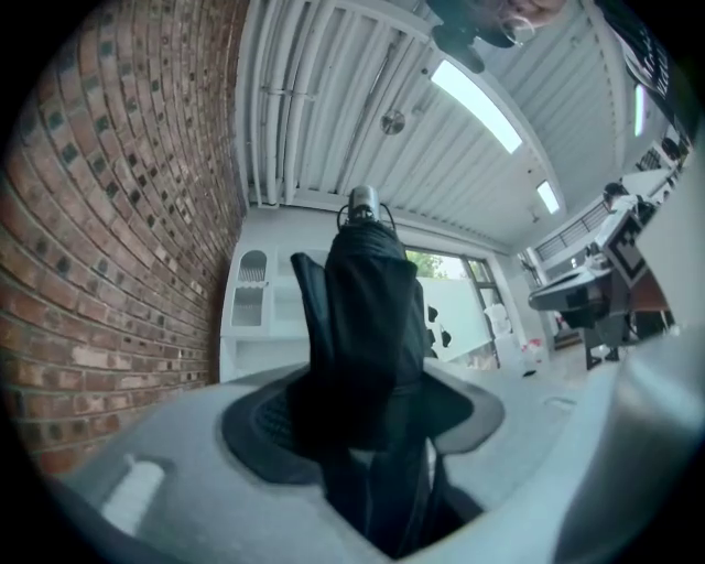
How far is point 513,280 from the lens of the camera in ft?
8.913

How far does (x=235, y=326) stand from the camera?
2.587 ft

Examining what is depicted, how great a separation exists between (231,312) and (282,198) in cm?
125.0

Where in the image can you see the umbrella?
(369, 329)

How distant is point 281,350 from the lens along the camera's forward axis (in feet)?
3.461

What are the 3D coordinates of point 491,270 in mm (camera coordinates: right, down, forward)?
(2898, -193, 3060)

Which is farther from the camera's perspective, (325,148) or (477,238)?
(477,238)

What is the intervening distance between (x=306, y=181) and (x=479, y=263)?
363.4 centimetres

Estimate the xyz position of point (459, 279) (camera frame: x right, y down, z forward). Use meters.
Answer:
(1.770, 0.000, 2.656)

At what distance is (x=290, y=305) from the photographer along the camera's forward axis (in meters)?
1.186

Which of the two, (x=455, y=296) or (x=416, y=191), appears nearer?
(x=416, y=191)

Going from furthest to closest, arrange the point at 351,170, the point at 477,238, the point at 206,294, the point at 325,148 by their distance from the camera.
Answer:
the point at 477,238 > the point at 351,170 > the point at 325,148 > the point at 206,294

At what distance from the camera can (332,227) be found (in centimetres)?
176.4

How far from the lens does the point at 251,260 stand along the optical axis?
3.223ft

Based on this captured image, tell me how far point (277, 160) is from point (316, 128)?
1.553 ft

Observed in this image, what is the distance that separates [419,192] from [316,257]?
1591 millimetres

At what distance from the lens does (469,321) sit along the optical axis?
2.329 metres

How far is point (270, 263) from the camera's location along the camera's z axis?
101.3 cm
